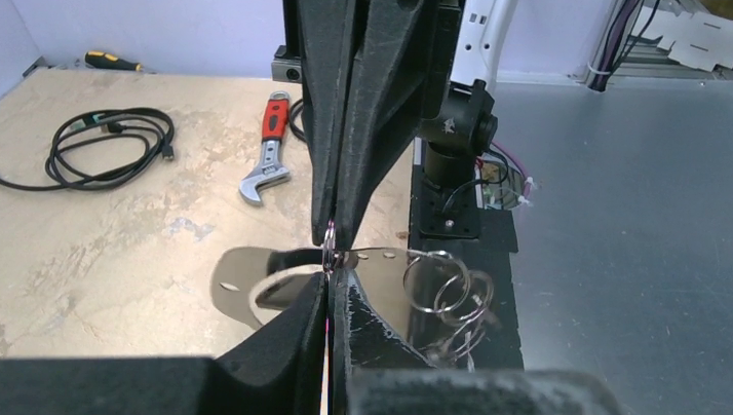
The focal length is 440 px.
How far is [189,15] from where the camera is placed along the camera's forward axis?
2.492ft

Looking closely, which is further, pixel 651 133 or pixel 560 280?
pixel 651 133

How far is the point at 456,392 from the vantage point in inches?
1.31

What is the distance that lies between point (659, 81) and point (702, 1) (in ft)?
1.568

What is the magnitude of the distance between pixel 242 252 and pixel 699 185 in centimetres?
58.6

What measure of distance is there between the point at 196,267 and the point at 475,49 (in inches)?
15.11

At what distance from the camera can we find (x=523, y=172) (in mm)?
588

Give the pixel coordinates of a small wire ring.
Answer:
(330, 256)

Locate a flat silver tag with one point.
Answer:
(243, 291)

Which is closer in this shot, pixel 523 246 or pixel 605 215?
pixel 523 246

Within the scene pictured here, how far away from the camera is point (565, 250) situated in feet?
1.654

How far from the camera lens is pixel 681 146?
631 millimetres

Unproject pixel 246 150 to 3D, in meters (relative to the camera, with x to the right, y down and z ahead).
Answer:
(-0.174, -0.083, 0.636)

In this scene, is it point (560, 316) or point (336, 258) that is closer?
point (336, 258)

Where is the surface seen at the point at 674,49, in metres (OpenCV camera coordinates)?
(0.567, -0.290, 0.810)

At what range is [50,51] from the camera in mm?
848

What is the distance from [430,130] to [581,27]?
40.8 centimetres

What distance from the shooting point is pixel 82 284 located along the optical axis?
0.478 metres

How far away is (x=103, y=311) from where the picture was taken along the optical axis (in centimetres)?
45.6
